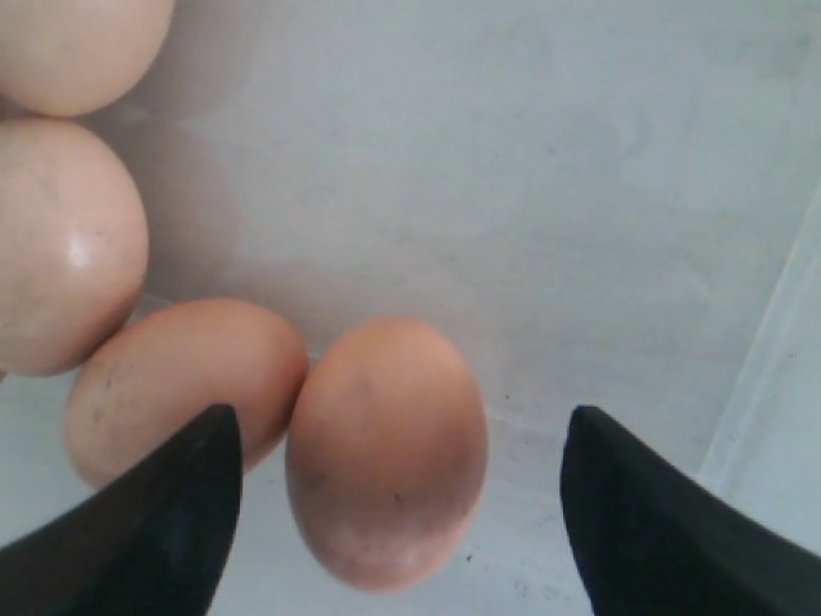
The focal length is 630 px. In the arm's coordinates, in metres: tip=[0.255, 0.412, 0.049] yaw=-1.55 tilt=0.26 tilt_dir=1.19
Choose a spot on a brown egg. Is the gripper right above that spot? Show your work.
Brown egg: pixel (386, 458)
Going straight down, the gripper lands at: (405, 449)
Gap right in the picture: about -0.003 m
Gap up in the picture: about 0.000 m
Picture right, in the arm's axes = (cos(yaw), sin(yaw)) = (cos(-1.55), sin(-1.55)) = (0.021, -1.000)
Picture up, in the arm's axes = (-sin(yaw), cos(yaw)) = (1.000, 0.021)
Move = gap right * picture right + gap up * picture up = -0.003 * (0.021, -1.000) + 0.000 * (1.000, 0.021) = (0.000, 0.003) m
New position = tip + move = (0.255, 0.412) + (0.000, 0.003) = (0.255, 0.415) m
Distance to move = sqrt(0.000^2 + 0.003^2) = 0.003 m
Lined up (within 0.02 m)? 0.003 < 0.02, so yes
